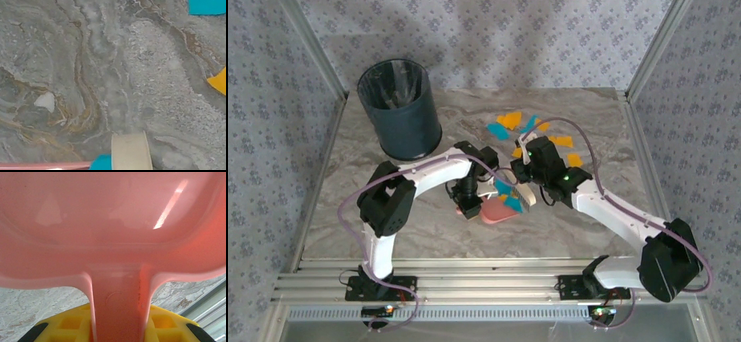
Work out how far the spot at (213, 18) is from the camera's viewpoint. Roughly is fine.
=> ~0.30 metres
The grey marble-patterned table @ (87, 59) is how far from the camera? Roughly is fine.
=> ~0.31 metres
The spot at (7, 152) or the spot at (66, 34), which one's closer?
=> The spot at (7, 152)
